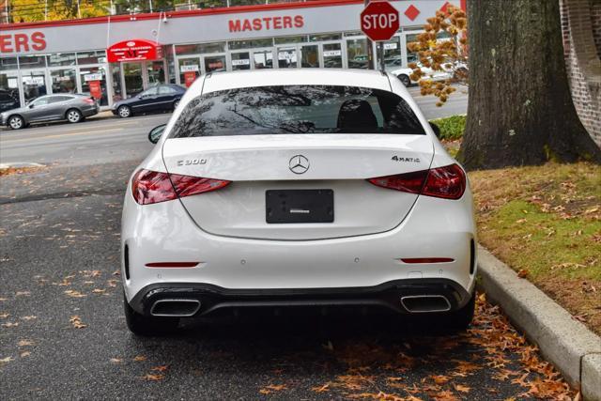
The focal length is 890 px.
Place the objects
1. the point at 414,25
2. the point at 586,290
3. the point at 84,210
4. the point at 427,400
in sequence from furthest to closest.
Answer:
the point at 414,25 → the point at 84,210 → the point at 586,290 → the point at 427,400

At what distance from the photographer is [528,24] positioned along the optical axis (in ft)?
32.1

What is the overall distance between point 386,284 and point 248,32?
139ft

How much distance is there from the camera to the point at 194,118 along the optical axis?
506 cm

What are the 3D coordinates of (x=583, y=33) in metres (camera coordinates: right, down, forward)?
(4.26, -2.51, 13.42)

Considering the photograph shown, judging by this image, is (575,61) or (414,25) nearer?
(575,61)

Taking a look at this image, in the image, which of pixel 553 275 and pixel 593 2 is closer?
pixel 553 275

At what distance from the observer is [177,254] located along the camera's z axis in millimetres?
4414

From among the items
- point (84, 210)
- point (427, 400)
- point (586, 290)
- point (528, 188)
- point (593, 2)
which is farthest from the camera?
point (593, 2)

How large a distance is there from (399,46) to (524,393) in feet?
140

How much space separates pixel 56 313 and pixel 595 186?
4.99m

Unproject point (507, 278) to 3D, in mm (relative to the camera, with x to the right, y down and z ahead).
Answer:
(1359, 512, 5855)

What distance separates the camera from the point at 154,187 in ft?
14.8

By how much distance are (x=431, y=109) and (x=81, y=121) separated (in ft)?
58.8

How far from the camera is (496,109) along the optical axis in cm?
998

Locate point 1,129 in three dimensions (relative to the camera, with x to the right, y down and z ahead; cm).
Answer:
(-1307, -312, 3900)

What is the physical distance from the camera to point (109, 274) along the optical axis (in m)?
7.34

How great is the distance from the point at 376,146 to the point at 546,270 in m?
1.97

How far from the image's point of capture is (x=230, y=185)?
4406 millimetres

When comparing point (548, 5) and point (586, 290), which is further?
point (548, 5)

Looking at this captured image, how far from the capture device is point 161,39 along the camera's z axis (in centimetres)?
4541

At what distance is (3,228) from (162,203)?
6.28 metres

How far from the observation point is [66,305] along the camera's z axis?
20.8 ft
